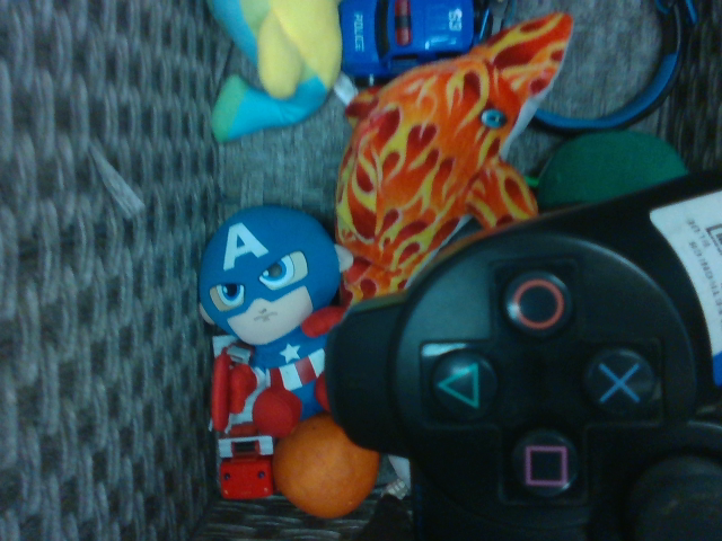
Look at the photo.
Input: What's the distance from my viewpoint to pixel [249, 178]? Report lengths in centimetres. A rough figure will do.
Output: About 29 centimetres from the camera.
